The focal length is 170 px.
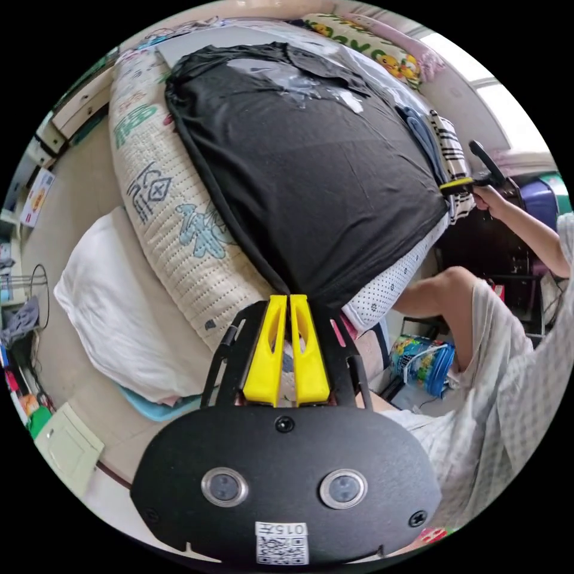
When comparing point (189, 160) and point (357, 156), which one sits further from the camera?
point (357, 156)

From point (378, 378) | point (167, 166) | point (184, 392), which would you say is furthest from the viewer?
point (378, 378)

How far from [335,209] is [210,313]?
0.22 meters

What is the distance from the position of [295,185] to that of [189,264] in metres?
0.17

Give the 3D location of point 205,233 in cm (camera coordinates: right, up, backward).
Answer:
(-9.9, 7.1, -17.9)

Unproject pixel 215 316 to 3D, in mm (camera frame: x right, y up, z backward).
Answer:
(-92, -30, -197)

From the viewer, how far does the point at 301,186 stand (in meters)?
0.20

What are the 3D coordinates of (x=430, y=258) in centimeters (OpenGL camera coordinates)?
(132.6, 32.0, -121.6)

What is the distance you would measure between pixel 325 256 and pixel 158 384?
0.44 meters

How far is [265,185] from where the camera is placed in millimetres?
182

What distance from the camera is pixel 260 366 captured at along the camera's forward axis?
7.2 cm

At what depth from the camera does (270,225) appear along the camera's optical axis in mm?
186

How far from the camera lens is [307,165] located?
19.7 centimetres

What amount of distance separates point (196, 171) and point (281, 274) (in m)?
0.18

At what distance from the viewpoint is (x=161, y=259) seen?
184mm

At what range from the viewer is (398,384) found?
1.20 metres

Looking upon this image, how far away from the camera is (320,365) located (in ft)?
0.24

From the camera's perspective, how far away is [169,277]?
0.19 metres

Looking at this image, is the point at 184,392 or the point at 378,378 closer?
the point at 184,392

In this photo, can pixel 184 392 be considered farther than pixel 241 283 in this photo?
Yes

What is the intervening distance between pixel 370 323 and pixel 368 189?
21.8 cm

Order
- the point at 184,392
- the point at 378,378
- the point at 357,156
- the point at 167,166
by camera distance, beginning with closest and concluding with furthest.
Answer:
1. the point at 167,166
2. the point at 357,156
3. the point at 184,392
4. the point at 378,378

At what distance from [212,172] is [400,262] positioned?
1.069 ft
